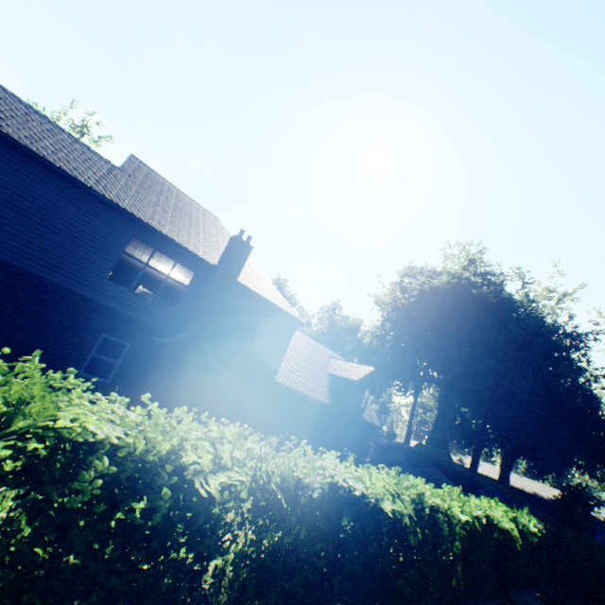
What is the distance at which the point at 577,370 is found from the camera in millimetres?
30719

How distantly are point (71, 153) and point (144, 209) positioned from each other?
2.99 m

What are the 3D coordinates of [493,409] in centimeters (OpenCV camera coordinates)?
(2897, 1624, 4578)

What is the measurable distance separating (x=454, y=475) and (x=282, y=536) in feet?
102

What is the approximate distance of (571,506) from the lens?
21.3 metres

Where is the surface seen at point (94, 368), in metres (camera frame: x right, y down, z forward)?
(-7.71, 2.43, 11.20)

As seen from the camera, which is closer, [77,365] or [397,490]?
[397,490]

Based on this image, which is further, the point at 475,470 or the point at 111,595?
the point at 475,470

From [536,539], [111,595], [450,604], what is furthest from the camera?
[536,539]

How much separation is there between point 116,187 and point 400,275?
170 ft

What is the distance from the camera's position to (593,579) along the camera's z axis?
13680 millimetres

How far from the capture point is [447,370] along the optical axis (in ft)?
144

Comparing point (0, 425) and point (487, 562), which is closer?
point (0, 425)

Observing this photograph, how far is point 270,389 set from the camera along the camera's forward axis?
15.9 meters

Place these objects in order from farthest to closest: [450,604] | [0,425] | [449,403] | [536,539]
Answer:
1. [449,403]
2. [536,539]
3. [450,604]
4. [0,425]

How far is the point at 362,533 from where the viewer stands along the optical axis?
5336 millimetres

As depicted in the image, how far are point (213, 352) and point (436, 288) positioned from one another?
113 ft

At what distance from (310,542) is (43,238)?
11755 millimetres

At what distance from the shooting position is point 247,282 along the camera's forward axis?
15.0 meters

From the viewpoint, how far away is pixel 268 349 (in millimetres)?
15773

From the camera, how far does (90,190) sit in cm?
1048

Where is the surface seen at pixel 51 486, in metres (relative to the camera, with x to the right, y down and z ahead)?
(-2.06, 1.51, 2.48)

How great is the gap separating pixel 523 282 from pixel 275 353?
41.5m
